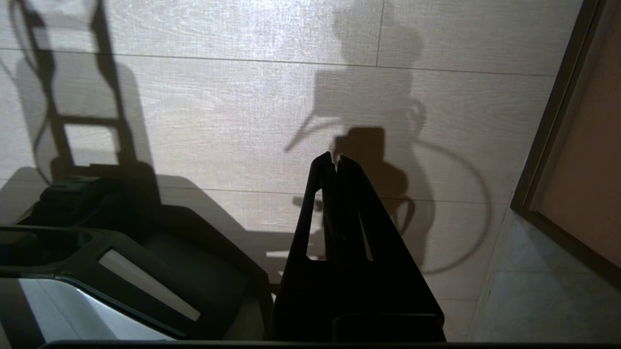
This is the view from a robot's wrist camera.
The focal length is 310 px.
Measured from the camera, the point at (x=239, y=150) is 471 mm away.
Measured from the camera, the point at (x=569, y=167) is 410 mm away.
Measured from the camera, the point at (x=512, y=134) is 455 mm away.
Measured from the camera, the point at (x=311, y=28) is 408 mm away.
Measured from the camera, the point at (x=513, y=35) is 407 mm away.
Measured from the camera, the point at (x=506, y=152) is 465 mm away.
